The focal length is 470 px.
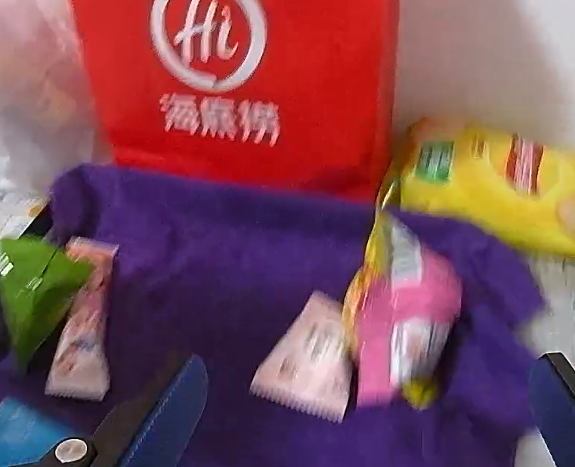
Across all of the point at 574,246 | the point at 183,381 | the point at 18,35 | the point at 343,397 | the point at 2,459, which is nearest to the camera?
the point at 183,381

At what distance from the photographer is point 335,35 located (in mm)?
245

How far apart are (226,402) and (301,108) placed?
18.3cm

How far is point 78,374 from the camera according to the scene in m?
0.259

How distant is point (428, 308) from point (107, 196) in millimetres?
283

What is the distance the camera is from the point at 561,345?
0.259m

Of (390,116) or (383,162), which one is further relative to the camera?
(390,116)

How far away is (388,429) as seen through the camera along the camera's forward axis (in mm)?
228

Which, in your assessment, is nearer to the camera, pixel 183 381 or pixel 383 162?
pixel 183 381

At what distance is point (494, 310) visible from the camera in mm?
241

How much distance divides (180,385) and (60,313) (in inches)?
8.84

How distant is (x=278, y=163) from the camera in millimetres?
322

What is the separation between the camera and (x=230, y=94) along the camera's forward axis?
0.298 meters

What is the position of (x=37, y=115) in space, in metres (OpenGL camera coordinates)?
(-0.218, 0.098, -0.350)

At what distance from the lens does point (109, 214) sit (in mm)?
374

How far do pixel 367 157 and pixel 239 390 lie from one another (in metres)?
0.167

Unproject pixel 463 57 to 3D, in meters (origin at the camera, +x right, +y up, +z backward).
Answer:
(0.143, 0.150, -0.351)

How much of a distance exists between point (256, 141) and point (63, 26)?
0.234m

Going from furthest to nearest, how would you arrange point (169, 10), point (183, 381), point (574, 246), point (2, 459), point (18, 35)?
point (18, 35) → point (574, 246) → point (169, 10) → point (2, 459) → point (183, 381)

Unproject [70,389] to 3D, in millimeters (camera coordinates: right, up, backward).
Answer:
(-136, -93, -252)

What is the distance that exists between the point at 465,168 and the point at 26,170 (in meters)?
0.375

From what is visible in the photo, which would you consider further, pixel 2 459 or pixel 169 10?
pixel 169 10

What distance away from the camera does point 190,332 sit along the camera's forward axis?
29.4 centimetres
